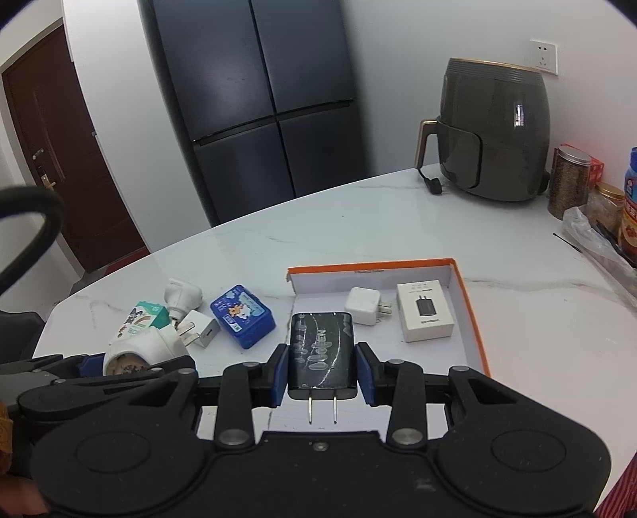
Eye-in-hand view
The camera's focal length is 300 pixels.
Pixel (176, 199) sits 123.3 centimeters from the camera.
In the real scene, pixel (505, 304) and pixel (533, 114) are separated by 37.6 centimeters, point to point.
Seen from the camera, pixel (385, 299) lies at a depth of 39.7 centimeters.
